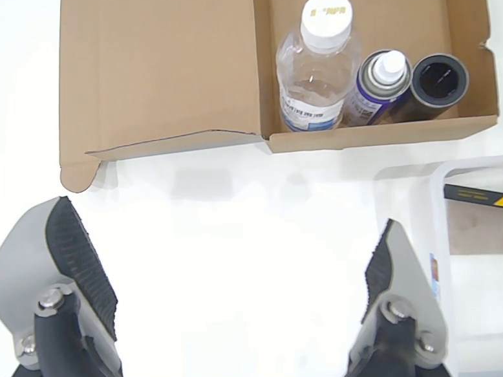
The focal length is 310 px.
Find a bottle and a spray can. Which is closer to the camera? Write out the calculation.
Bottle: at (319, 57), depth ≈ 20.7 cm
Spray can: at (383, 78), depth ≈ 24.7 cm
Comparison: 20.7 < 24.7
Closer: bottle
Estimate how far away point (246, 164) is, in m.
0.375
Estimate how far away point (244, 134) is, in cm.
29.6
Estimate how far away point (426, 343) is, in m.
0.083
